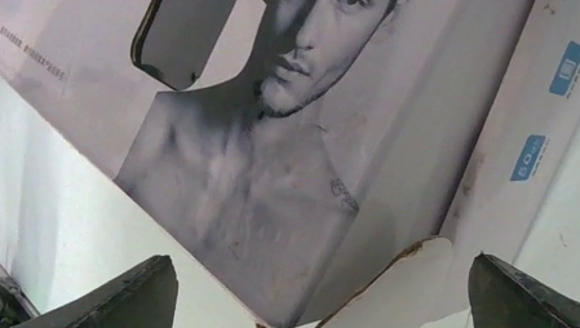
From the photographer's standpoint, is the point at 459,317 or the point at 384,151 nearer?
the point at 384,151

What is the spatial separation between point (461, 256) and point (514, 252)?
0.05 meters

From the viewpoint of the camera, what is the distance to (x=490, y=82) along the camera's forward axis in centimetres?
14.4

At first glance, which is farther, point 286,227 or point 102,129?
point 102,129

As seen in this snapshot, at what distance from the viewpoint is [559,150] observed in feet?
0.61

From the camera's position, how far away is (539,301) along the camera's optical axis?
0.10 metres

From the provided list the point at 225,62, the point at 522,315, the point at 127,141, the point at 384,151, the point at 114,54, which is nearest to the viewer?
the point at 522,315

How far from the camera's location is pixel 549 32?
14.6cm

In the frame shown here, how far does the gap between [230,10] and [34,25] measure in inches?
5.12

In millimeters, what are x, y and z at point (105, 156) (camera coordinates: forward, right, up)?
(197, -64, 2)

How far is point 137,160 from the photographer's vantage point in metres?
0.18

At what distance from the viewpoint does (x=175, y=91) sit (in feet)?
0.60

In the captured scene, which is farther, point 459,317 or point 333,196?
point 459,317

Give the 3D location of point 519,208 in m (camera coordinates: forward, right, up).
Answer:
(0.182, 0.077, -0.015)

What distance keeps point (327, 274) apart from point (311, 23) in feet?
0.22

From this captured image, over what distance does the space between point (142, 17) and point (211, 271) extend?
104 mm

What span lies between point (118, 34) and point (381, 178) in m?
0.13

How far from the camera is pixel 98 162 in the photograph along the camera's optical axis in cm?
19.8

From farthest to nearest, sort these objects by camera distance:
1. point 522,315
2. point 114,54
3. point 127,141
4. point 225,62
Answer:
1. point 114,54
2. point 127,141
3. point 225,62
4. point 522,315

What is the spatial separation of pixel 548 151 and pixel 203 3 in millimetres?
123

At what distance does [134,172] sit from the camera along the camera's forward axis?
0.603ft

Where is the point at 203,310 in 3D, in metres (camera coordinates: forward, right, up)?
(0.353, -0.055, -0.094)

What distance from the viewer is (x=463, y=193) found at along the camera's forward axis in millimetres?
152
